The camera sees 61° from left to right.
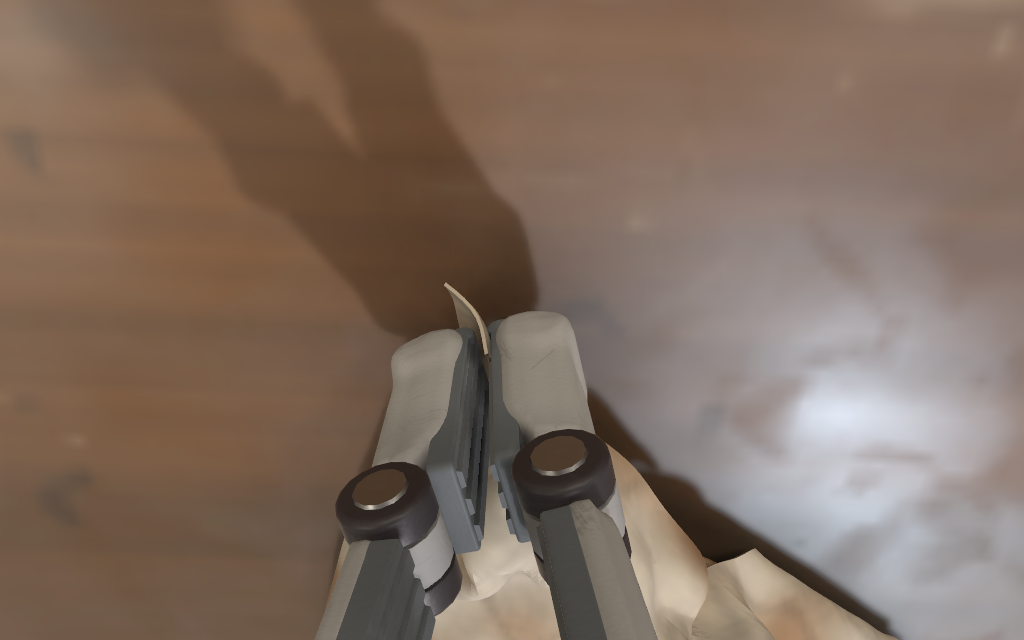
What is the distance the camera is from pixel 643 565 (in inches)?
5.73

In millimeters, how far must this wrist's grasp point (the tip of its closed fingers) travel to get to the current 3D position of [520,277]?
29

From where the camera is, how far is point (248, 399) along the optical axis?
15.9 cm

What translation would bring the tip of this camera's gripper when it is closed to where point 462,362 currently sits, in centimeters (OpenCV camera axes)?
(-0.4, -0.8, 0.1)

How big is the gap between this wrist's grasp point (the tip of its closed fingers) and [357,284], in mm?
36

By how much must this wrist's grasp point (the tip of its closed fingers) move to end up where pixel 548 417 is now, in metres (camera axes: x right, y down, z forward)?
(0.008, -0.002, -0.017)

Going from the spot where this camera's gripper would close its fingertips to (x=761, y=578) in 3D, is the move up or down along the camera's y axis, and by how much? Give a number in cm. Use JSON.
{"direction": "down", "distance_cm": 3.5}

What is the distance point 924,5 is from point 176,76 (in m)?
0.111

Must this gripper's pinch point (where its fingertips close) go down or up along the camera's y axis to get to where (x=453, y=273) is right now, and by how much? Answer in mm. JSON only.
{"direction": "up", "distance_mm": 22}

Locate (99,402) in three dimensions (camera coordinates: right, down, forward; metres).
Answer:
(-0.075, 0.015, 0.159)

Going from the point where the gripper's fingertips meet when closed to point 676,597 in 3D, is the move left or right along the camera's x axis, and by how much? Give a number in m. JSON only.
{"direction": "right", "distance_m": 0.032}

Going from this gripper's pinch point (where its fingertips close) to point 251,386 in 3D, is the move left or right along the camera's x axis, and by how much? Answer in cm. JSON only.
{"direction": "left", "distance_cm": 4.3}

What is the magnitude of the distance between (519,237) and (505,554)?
2.01 inches

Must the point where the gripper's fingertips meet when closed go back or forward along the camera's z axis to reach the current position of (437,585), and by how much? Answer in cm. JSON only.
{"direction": "back", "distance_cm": 2.2}

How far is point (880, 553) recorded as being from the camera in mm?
178

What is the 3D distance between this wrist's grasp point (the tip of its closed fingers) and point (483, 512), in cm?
1.6

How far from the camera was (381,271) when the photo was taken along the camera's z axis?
5.80 inches

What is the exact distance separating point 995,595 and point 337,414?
0.142 meters

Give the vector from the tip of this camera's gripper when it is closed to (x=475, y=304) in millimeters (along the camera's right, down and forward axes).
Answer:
(-3, -17, 22)

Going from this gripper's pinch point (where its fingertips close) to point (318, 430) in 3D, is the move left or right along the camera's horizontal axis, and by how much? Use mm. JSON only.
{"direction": "left", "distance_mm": 32}
